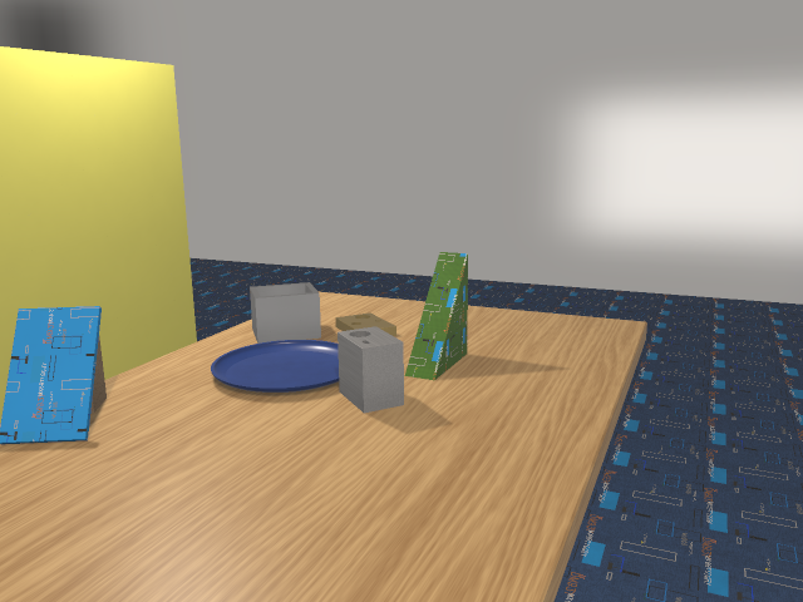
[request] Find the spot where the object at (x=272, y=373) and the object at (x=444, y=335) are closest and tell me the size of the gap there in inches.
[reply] 2.2
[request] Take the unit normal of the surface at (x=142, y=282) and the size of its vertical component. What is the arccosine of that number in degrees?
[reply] 90
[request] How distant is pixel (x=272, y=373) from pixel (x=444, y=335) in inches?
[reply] 8.6
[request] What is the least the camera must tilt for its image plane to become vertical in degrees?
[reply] 14
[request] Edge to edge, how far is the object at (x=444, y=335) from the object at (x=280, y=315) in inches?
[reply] 7.1
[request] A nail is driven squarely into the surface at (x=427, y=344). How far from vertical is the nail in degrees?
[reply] 50
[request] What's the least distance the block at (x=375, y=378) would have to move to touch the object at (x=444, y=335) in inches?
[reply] 1.8
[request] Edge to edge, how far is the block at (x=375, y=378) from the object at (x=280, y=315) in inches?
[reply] 8.5
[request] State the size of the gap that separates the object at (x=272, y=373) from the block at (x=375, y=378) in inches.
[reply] 0.3
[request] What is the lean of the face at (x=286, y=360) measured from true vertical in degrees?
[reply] 90
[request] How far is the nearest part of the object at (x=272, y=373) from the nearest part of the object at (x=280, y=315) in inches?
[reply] 1.5
